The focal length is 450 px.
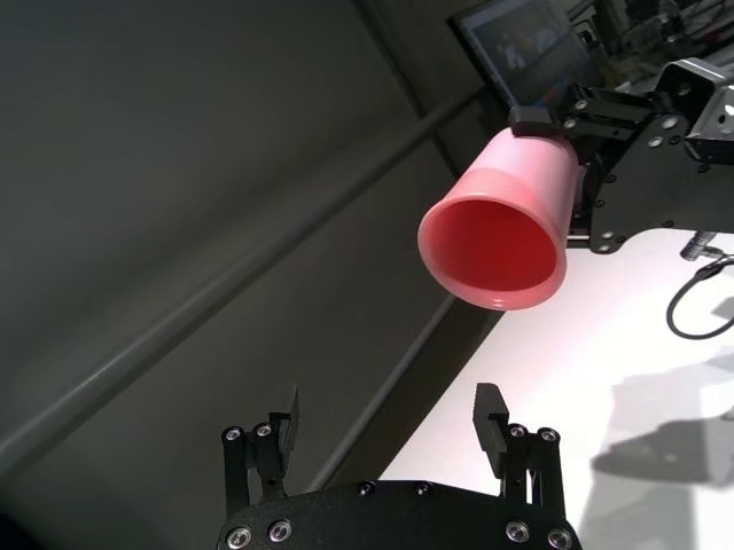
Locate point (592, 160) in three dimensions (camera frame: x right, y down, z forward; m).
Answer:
(0.129, -0.064, 0.251)

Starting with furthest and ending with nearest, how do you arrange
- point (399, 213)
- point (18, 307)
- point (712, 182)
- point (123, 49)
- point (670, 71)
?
1. point (399, 213)
2. point (123, 49)
3. point (18, 307)
4. point (670, 71)
5. point (712, 182)

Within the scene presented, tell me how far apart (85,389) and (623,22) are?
333.5cm

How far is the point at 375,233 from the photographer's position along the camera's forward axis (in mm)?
1186

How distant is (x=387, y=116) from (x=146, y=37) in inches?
26.33

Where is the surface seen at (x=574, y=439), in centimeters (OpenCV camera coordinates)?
(17.6, 13.8, 37.2)

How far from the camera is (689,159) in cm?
22.1

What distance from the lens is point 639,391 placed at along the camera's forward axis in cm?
37.5

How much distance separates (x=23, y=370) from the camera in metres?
0.657

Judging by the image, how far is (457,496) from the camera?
0.111 m

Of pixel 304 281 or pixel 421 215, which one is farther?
pixel 421 215

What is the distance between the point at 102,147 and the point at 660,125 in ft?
2.800

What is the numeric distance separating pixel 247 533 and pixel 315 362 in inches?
35.23

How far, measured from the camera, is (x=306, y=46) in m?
1.173

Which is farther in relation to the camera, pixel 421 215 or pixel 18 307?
pixel 421 215

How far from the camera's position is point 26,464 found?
472 millimetres

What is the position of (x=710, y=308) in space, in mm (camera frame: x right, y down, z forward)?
(318, 32, 407)

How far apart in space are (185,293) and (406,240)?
2.082 feet

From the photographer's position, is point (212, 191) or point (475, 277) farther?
point (212, 191)

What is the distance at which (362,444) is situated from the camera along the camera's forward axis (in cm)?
98.1

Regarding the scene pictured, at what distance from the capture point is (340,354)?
103.0cm

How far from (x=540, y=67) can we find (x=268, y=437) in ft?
4.139

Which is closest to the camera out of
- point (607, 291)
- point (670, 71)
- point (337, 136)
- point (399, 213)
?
point (670, 71)
